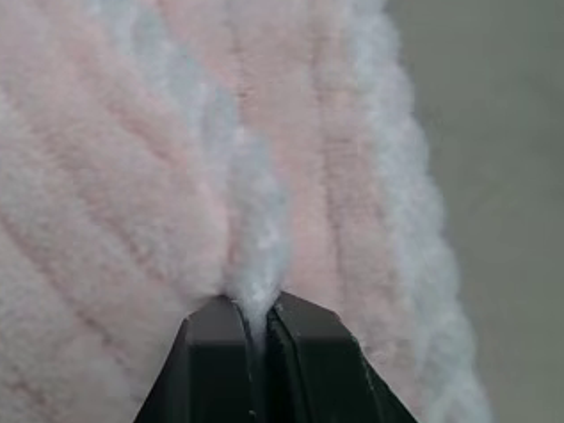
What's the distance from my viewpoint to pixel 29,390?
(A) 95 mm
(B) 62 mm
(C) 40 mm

(A) 95 mm

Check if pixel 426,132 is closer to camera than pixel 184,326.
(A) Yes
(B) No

(B) No

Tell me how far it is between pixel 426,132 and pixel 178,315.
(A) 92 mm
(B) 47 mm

(B) 47 mm

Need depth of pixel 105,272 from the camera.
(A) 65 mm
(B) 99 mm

(B) 99 mm

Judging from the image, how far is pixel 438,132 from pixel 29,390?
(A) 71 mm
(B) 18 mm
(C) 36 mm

(A) 71 mm

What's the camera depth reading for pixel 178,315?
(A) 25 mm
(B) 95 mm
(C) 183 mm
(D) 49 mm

(B) 95 mm

